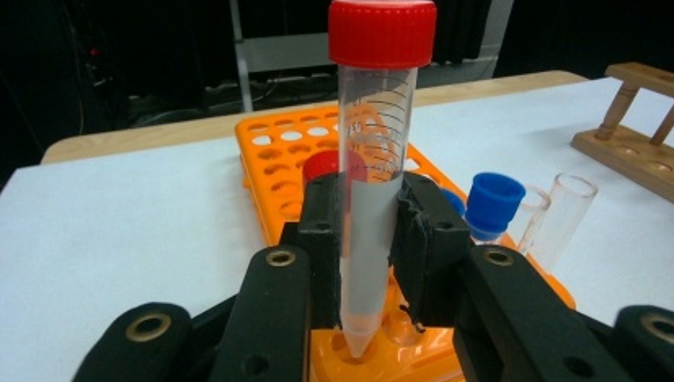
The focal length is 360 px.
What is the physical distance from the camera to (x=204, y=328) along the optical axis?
0.210ft

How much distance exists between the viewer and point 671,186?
0.986ft

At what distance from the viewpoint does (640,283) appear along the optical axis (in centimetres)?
23.2

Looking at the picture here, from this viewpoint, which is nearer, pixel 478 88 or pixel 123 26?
pixel 478 88

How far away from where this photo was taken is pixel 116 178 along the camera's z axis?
311 millimetres

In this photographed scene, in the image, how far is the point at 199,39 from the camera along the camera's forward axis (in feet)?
6.144

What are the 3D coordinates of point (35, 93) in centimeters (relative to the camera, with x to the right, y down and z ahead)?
(-92.4, -29.7, 107.0)

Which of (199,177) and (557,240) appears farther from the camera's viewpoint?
(199,177)

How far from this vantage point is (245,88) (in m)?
1.627

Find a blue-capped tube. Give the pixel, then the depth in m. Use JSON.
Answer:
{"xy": [493, 206], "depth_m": 0.110}

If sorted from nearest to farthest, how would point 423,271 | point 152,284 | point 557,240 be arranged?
1. point 423,271
2. point 557,240
3. point 152,284

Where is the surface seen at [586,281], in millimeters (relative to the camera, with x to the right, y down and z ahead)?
(164, 60, 232)

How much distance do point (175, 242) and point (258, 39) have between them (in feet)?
4.956

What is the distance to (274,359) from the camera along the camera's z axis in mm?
47

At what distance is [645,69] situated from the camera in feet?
1.050

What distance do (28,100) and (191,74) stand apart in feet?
1.923

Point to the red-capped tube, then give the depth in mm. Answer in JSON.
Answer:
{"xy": [372, 183], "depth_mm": 82}

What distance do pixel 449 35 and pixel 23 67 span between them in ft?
7.273

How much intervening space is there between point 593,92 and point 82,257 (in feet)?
2.058

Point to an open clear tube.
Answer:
(563, 216)
